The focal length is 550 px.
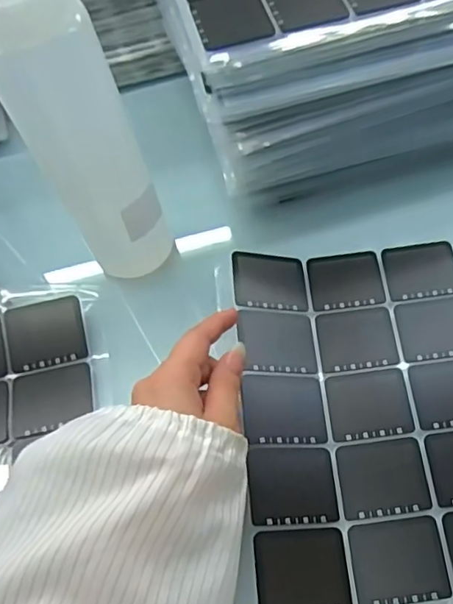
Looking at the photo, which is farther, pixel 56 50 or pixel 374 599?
pixel 56 50

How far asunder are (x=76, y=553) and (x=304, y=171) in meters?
0.330

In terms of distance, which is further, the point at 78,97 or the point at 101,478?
the point at 78,97

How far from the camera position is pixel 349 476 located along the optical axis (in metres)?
0.336

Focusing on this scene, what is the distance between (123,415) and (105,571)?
0.275 feet

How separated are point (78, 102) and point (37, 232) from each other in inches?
11.99

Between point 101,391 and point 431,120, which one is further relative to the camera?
point 431,120

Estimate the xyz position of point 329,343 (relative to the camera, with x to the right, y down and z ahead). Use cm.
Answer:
(7.5, 3.1, 39.6)

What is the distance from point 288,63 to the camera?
0.406 m

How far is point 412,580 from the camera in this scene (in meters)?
0.292

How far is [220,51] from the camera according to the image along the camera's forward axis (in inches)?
15.88

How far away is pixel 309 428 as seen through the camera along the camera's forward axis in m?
0.355

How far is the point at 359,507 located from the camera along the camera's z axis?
32.2 cm

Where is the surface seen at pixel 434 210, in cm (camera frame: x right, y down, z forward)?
(19.7, -8.4, 52.0)

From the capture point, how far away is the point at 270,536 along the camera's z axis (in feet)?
1.012

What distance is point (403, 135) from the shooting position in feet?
1.574

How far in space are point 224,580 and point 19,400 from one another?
209 millimetres

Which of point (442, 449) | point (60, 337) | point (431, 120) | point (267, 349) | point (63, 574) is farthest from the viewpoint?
point (431, 120)

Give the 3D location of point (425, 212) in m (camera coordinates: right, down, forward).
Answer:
(0.188, -0.082, 0.521)

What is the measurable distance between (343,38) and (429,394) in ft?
0.818

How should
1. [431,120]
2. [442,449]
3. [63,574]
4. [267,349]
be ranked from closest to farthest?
1. [63,574]
2. [442,449]
3. [267,349]
4. [431,120]

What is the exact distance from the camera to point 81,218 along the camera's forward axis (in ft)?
1.379

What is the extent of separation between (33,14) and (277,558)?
310mm
